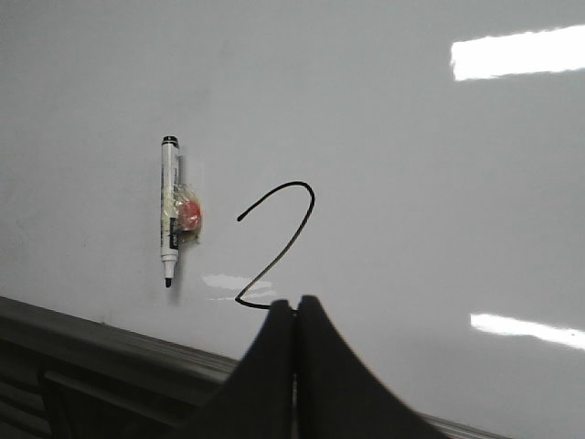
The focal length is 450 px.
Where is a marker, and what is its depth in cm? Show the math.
Pixel: (169, 233)
Opposite edges: (170, 136), (170, 285)
Span in pixels = 285 − 136 = 149 px
True span ≈ 13.6 cm
Depth = focal length × true span ÷ span in pixels = 450 × 13.6 ÷ 149 = 41.1 cm
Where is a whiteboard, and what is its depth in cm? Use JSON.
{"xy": [448, 182], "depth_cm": 32.2}
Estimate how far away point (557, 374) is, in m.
0.271
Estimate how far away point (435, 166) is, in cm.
32.8
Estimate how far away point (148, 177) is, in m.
0.444
